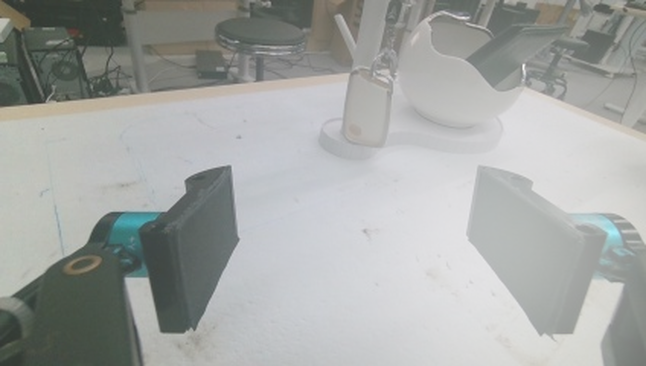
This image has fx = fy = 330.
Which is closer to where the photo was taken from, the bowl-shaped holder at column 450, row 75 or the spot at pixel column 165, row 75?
the bowl-shaped holder at column 450, row 75
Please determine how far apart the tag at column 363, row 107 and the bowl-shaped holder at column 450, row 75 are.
0.097 m
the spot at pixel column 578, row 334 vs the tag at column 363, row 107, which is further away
the tag at column 363, row 107
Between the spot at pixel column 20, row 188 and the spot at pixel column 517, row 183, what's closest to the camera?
the spot at pixel column 517, row 183
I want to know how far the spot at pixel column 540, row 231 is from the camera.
0.075 m
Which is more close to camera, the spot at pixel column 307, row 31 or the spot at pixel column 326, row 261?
the spot at pixel column 326, row 261
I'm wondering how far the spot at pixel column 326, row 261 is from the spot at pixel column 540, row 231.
0.146 m
